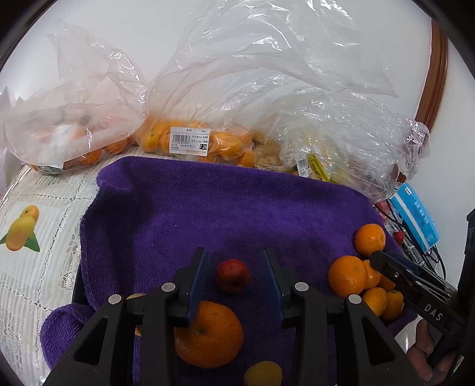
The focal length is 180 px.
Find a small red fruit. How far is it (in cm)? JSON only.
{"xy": [232, 275], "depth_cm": 11.8}
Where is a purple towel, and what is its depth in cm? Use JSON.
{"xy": [208, 208], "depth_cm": 18.1}
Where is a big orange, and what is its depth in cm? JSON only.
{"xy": [209, 334], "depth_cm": 7.7}
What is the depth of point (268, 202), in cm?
20.9
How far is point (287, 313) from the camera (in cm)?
6.6
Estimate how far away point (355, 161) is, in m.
0.217
